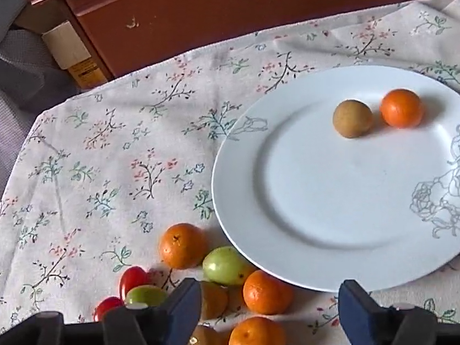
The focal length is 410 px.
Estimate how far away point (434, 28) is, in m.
0.351
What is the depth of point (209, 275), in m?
0.260
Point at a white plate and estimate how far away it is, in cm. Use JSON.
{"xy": [356, 207], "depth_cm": 26.9}
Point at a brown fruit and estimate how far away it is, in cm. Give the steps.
Pixel: (352, 117)
Endpoints: (334, 128), (370, 109)
Size in pixels = sqrt((370 - 334)^2 + (128 - 109)^2) = 41 px
Physical size: about 3.1 cm
Distance = focal length * physical size / size in pixels = 410 * 3.1 / 41 = 31.0 cm
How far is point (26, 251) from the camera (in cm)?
34.8
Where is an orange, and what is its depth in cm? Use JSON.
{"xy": [401, 107], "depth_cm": 28.0}
